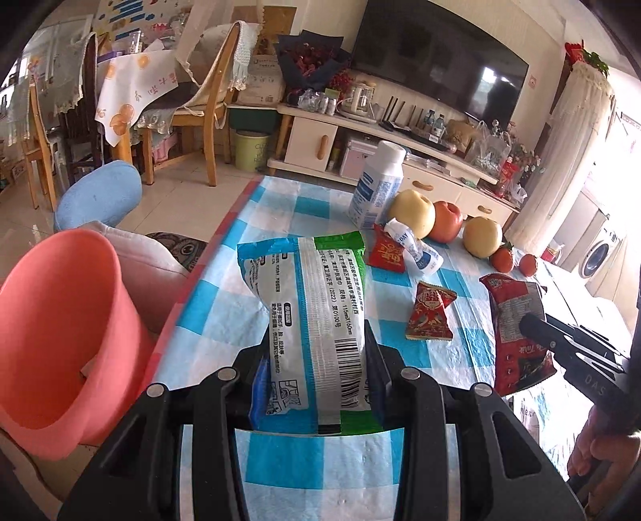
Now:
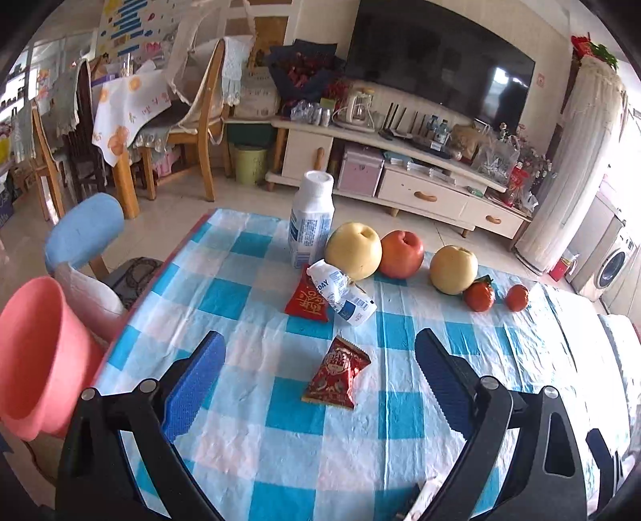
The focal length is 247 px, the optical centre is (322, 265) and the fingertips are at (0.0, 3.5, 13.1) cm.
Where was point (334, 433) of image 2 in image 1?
[439, 364]
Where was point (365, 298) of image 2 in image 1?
[434, 250]
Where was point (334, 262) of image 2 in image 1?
[403, 221]
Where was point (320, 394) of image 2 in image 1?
[422, 330]
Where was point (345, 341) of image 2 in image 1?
[429, 284]
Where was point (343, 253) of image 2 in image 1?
[408, 213]
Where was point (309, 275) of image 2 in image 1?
[384, 231]
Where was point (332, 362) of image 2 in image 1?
[428, 299]
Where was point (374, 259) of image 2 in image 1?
[430, 222]
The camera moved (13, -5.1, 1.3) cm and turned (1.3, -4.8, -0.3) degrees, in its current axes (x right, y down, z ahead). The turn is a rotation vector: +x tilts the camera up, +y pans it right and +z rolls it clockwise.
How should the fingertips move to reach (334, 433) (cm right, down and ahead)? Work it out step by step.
In image 1: (439, 364)
Lens distortion: too large to triangulate
Estimated depth ≈ 20.0 cm
Right of the camera ≈ 1.2 cm
Down from the camera ≈ 16.3 cm
From the fingertips = (right, down, depth) - fingertips = (1.2, 16.3, 20.0) - (0.0, 3.5, 13.1) = (1.2, 12.8, 6.9) cm
Between the fingers? no
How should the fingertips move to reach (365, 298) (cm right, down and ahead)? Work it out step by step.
In image 1: (434, 250)
Lens distortion: too large to triangulate
Estimated depth ≈ 28.9 cm
Right of the camera ≈ 5.1 cm
Down from the camera ≈ 4.0 cm
From the fingertips = (right, down, depth) - fingertips = (5.1, 4.0, 28.9) - (0.0, 3.5, 13.1) = (5.1, 0.5, 15.8) cm
Between the fingers? no
